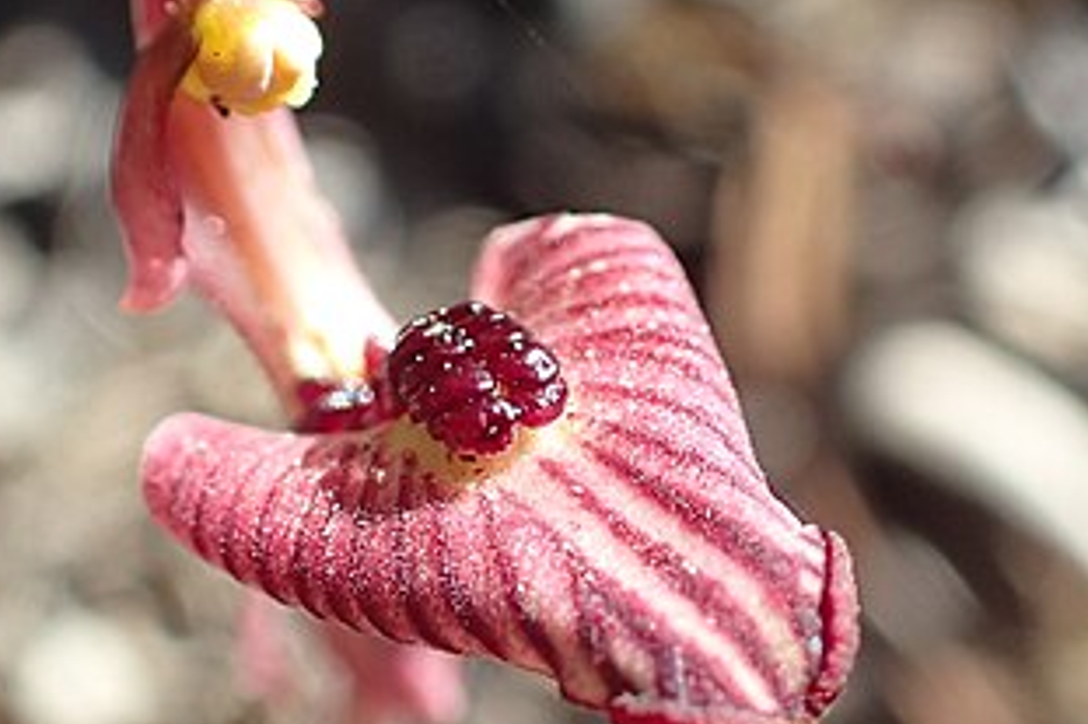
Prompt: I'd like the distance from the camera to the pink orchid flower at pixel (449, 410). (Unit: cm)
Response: 6.2 centimetres

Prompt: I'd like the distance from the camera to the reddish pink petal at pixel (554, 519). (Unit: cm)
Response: 6.0 centimetres

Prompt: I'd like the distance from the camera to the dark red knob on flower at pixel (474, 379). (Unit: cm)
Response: 6.2 centimetres

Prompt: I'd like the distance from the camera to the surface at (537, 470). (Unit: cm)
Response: 6.1 centimetres

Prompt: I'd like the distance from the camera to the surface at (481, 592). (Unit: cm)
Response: 5.9 centimetres

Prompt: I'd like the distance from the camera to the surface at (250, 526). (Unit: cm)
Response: 6.1 centimetres

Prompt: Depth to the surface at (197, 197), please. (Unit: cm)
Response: 7.0 centimetres

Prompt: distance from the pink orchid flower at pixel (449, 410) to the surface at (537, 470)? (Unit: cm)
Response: 0.2 centimetres

